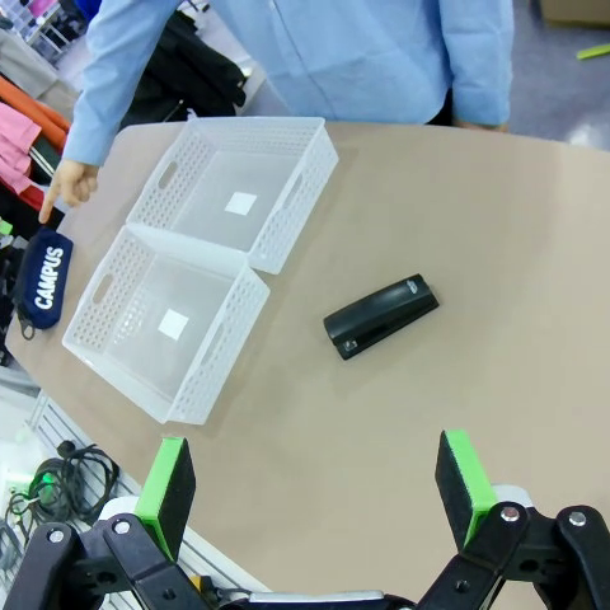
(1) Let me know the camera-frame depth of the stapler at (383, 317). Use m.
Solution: 0.457 m
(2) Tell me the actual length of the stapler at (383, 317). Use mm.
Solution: 113 mm
